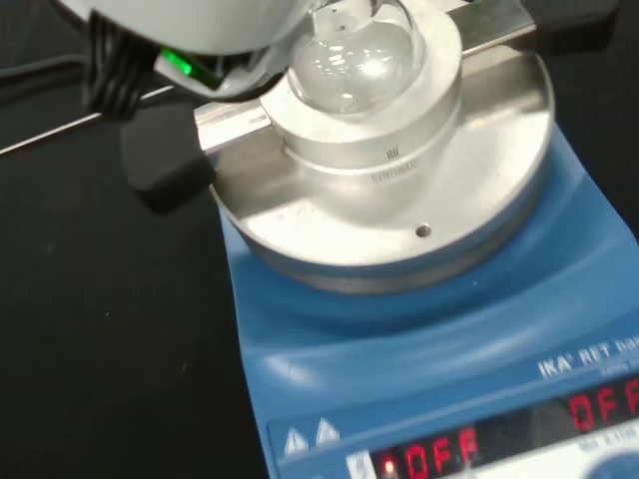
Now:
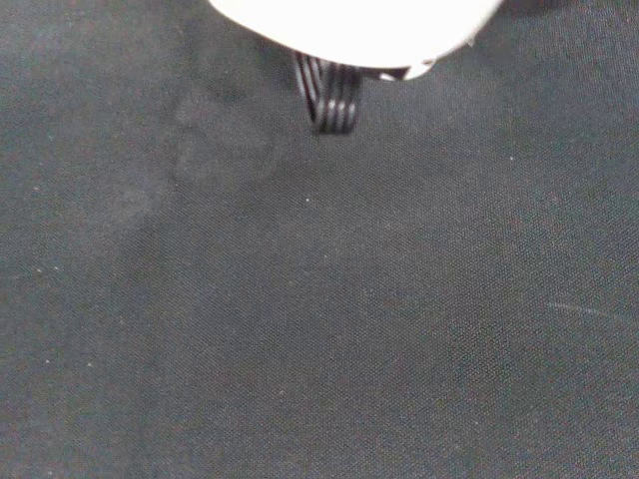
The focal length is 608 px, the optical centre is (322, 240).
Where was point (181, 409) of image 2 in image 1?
out of view
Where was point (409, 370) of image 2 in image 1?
out of view
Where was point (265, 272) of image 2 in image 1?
out of view
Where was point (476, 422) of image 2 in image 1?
out of view
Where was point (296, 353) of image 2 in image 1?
out of view
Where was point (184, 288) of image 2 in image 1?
out of view
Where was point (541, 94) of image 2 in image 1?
out of view
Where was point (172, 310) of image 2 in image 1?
out of view
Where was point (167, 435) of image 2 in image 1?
out of view
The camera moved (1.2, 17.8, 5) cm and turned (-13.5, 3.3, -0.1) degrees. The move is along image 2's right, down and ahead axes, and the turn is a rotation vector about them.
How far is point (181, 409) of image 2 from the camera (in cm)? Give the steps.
Match in image 1: out of view, so can't triangulate
Estimated depth ≈ 18.1 cm
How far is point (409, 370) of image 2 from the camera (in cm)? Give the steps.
Match in image 1: out of view, so can't triangulate
Estimated depth ≈ 17.5 cm
